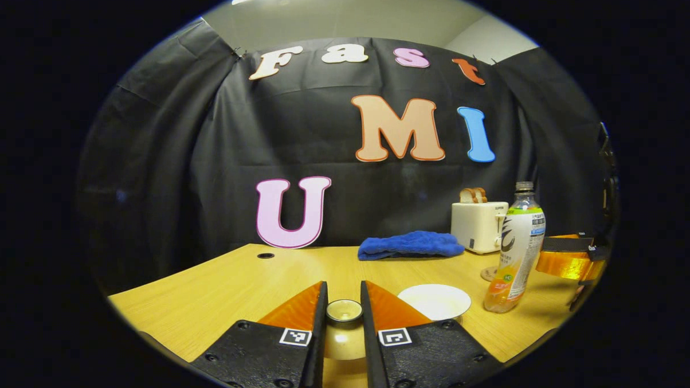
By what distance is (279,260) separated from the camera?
0.467 metres

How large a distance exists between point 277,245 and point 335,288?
1.214 feet

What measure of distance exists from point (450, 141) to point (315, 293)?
2.591 ft

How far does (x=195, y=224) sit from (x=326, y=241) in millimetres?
499

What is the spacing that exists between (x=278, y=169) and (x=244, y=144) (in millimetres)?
196

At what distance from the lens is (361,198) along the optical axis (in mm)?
684

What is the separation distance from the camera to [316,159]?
682mm

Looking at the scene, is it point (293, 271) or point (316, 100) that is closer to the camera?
point (293, 271)

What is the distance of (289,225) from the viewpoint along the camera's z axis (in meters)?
0.666

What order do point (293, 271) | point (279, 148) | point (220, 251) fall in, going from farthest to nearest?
point (279, 148), point (220, 251), point (293, 271)

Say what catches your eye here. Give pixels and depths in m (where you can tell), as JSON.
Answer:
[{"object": "labelled water bottle", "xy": [514, 249]}, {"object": "open white teacup", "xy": [435, 301]}, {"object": "small round coaster", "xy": [488, 273], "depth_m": 0.265}, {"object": "cream teacup lid", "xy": [344, 312], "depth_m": 0.100}]

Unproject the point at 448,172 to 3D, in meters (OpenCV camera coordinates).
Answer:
(0.418, -0.100, 0.655)

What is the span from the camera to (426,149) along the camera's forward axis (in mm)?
667

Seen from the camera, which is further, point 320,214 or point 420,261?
point 320,214

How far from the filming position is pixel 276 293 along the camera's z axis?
0.881ft

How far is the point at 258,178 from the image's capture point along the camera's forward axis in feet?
2.146

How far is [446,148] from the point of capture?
660 millimetres

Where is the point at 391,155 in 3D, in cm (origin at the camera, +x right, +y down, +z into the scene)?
(17.9, -17.0, 68.4)
